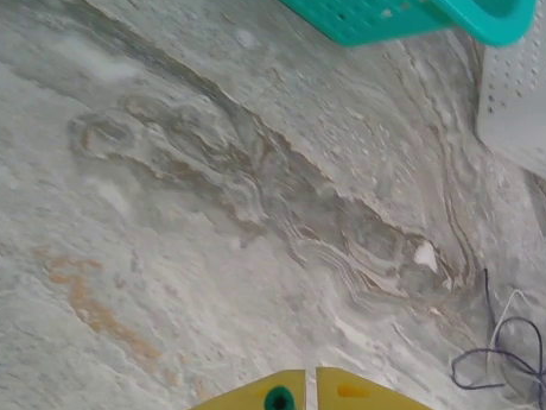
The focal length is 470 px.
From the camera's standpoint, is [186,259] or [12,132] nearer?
[12,132]

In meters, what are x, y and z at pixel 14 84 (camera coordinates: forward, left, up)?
(0.207, 0.110, 0.051)

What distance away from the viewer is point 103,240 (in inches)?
8.43

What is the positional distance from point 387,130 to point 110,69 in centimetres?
17.2

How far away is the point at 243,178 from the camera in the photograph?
251 millimetres

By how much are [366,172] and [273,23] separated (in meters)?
0.105

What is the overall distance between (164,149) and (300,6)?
0.116 m

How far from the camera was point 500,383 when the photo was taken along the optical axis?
12.80 inches

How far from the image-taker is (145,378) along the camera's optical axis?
0.214 m

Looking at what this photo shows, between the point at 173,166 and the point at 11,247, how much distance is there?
79 millimetres

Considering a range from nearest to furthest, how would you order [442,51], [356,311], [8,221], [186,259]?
[8,221] < [186,259] < [356,311] < [442,51]

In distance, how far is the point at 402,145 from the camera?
12.22 inches

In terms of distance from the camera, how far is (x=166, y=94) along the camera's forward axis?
238mm

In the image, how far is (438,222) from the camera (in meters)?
0.317

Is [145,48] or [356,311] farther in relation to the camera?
[356,311]

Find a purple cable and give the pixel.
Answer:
(509, 354)

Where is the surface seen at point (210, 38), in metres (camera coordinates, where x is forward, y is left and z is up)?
(0.254, 0.033, 0.089)

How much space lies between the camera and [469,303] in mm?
321
